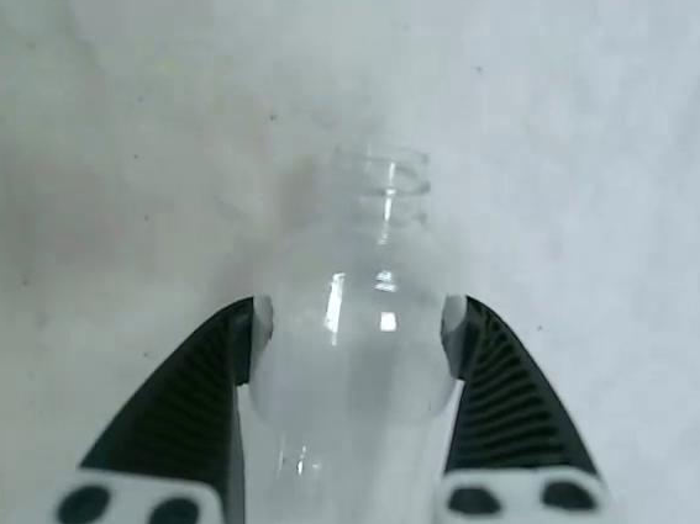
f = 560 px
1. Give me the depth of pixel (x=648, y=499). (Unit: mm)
155 mm
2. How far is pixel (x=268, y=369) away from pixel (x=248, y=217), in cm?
4.0 cm
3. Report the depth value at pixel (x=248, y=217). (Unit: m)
0.136 m
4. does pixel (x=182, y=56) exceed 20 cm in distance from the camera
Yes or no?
no
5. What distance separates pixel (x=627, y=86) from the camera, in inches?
4.8 in
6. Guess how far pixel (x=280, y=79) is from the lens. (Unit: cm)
12.5 cm
